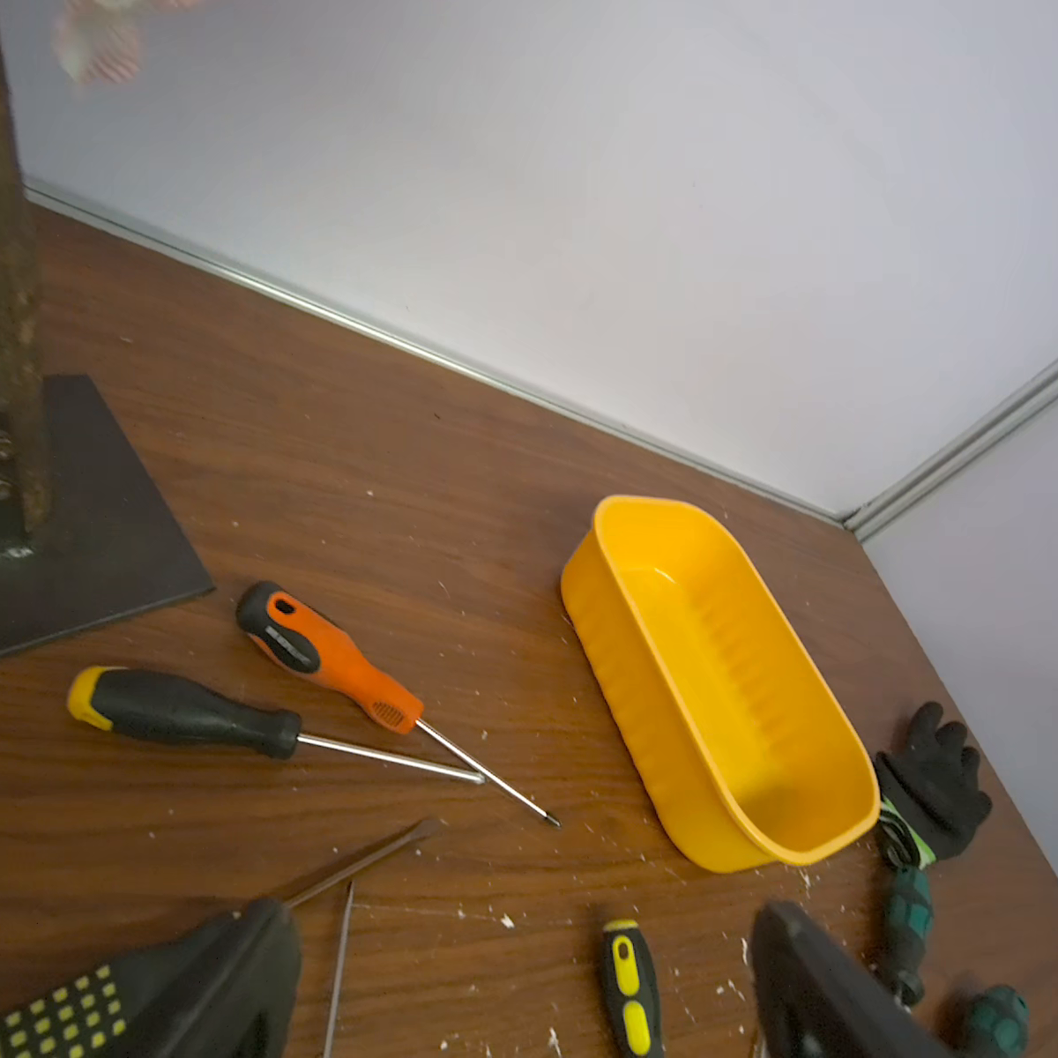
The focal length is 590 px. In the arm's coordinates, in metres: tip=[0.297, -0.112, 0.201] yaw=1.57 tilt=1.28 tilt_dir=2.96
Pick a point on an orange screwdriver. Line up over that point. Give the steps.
Orange screwdriver: at (307, 644)
Spot straight below the gripper: (250, 1057)
Gap right in the image ≈ -0.022 m (measured in the arm's xy plane; from this camera angle, the point appears right of the landing spot)
Gap up in the image ≈ 0.144 m
Image right, in the arm's axes = (cos(yaw), sin(yaw)) = (cos(1.57), sin(1.57)) = (0.001, 1.000)
Image up, in the arm's axes = (-sin(yaw), cos(yaw)) = (-1.000, 0.001)
Move = gap right × image right + gap up × image up = -0.022 × (0.001, 1.000) + 0.144 × (-1.000, 0.001) = (-0.144, -0.022) m
New position = tip + move = (0.297, -0.112) + (-0.144, -0.022) = (0.153, -0.134) m
Length of the move = √((-0.144)² + (-0.022)²) = 0.146 m
Lined up already (within 0.02 m)? 0.146 ≥ 0.02, so no
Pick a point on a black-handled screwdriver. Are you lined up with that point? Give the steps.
Black-handled screwdriver: at (142, 703)
Spot straight below the gripper: (250, 1057)
Gap right in the image ≈ -0.077 m
Gap up in the image ≈ 0.100 m
Image right, in the arm's axes = (cos(yaw), sin(yaw)) = (cos(1.57), sin(1.57)) = (0.001, 1.000)
Image up, in the arm's axes = (-sin(yaw), cos(yaw)) = (-1.000, 0.001)
Move = gap right × image right + gap up × image up = -0.077 × (0.001, 1.000) + 0.100 × (-1.000, 0.001) = (-0.100, -0.077) m
New position = tip + move = (0.297, -0.112) + (-0.100, -0.077) = (0.197, -0.189) m
Length of the move = √((-0.100)² + (-0.077)²) = 0.126 m
Lined up (within 0.02 m)? 0.126 ≥ 0.02, so no
